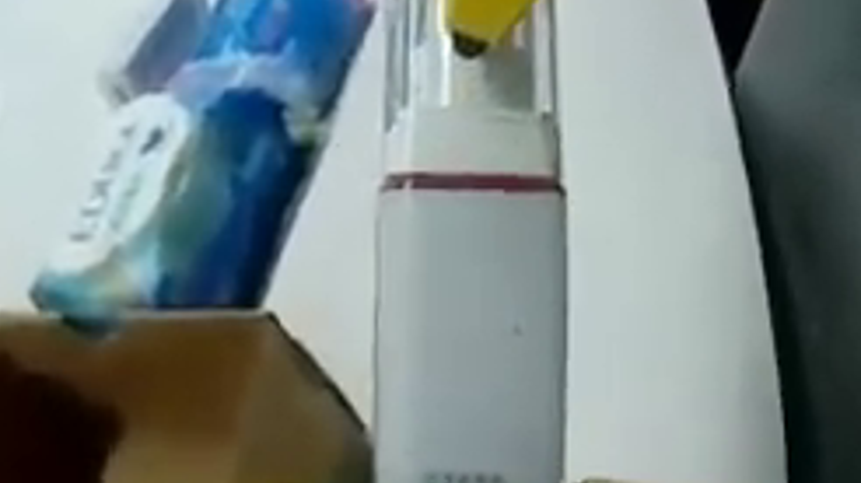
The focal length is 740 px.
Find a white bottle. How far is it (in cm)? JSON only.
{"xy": [474, 166], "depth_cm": 10.9}
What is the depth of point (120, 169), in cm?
34.2
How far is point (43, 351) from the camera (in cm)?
26.4
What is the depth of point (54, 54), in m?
0.630
